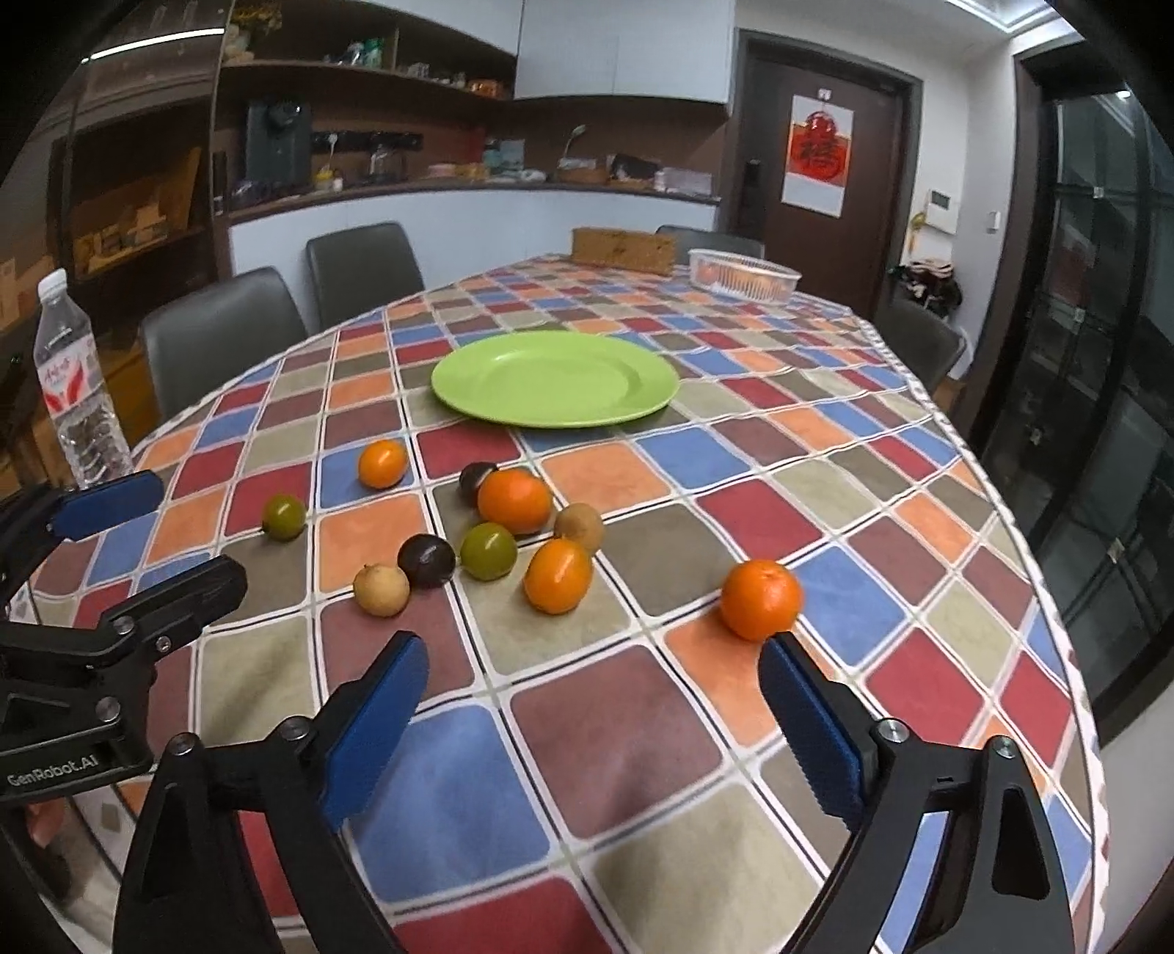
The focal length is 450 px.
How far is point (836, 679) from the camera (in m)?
0.181
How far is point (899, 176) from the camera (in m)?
1.415
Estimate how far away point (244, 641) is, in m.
0.168
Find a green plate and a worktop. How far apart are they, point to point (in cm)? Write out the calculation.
Green plate: pixel (555, 379), depth ~ 40.2 cm
Worktop: pixel (661, 734), depth ~ 16.1 cm
Gap in the image plane ~ 21.5 cm
Depth gap = 40.2 - 16.1 = 24.1 cm
Straight-line distance = sqrt(gap in the image plane**2 + depth gap**2) = sqrt(21.5**2 + 24.1**2) = 32.3 cm
